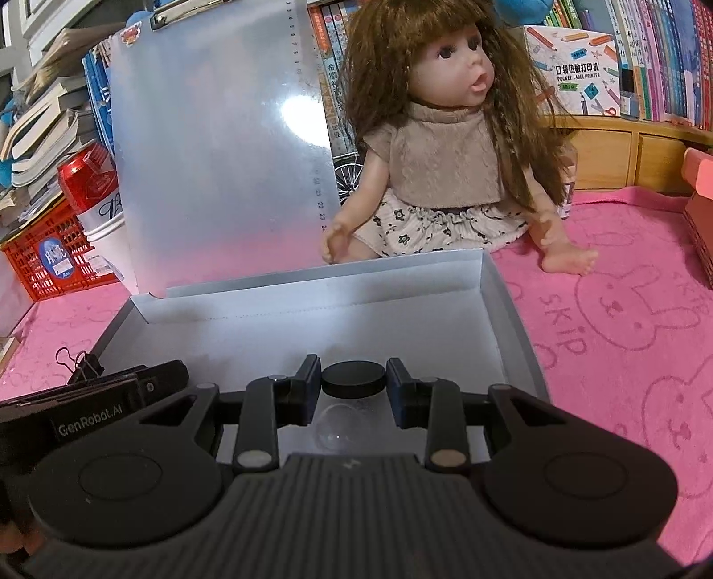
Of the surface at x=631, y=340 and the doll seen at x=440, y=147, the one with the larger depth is the doll seen at x=440, y=147.
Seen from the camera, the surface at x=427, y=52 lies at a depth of 171 mm.
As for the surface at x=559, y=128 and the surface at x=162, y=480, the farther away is the surface at x=559, y=128.
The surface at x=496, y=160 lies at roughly 223 mm from the camera.
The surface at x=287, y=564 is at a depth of 32 mm.
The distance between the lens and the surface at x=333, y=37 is 254 mm.
